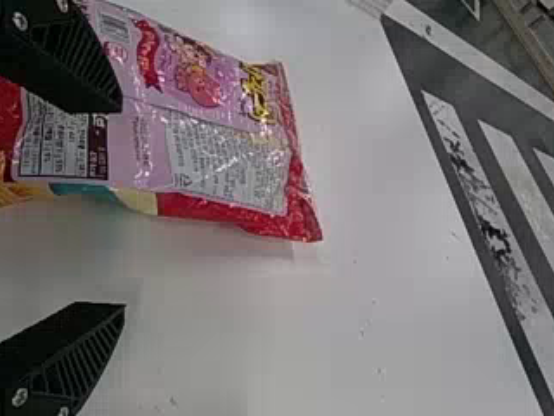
**Question:** In terms of distance to the camera, which is greater: the surface at column 440, row 148 or the surface at column 329, row 357? Format: JSON
**Answer:** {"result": "surface at column 440, row 148"}

**Question:** is the surface at column 487, row 186 nearer to camera compared to the surface at column 388, row 66
Format: JSON
**Answer:** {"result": false}

**Question:** Depth estimate for the surface at column 468, row 42, please. (in meters) No need to be exact. Format: JSON
**Answer:** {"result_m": 4.2}

